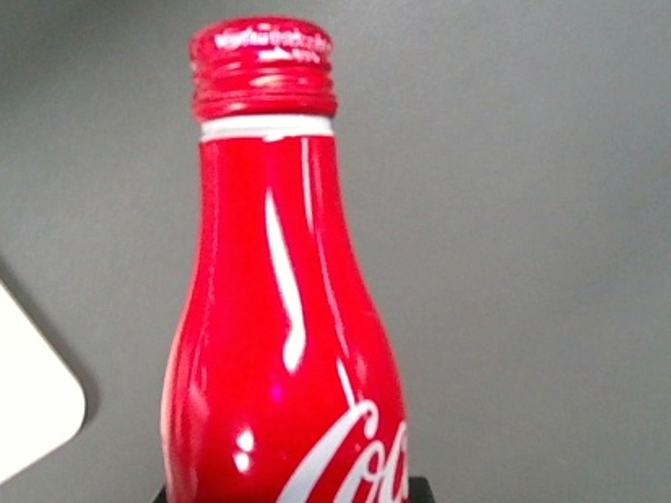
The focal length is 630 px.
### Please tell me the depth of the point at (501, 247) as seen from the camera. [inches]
20.0

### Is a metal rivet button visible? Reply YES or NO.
NO

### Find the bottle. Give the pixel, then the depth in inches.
(291, 390), 4.2 inches

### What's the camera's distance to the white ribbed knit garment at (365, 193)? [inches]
Not in view

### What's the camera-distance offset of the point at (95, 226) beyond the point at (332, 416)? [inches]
14.7

